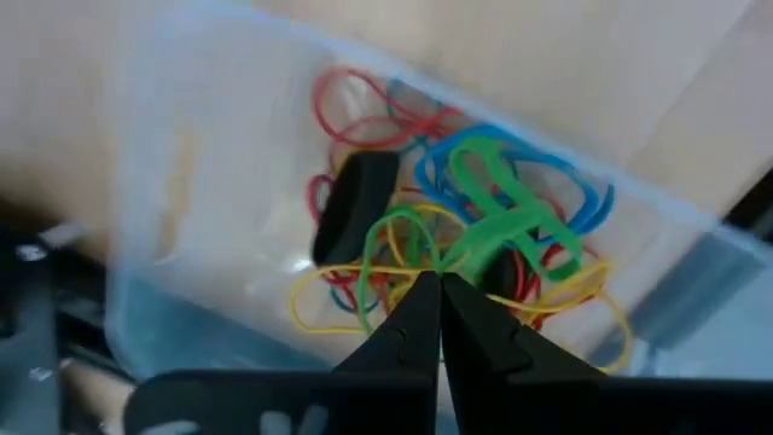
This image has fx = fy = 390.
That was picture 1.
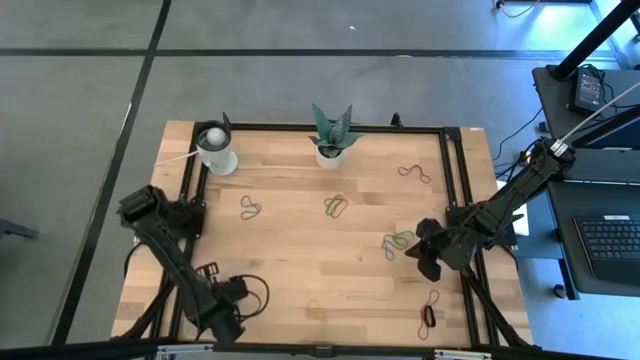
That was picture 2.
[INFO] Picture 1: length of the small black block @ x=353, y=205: 5.7 centimeters
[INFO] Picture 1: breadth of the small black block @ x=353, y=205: 2.5 centimeters
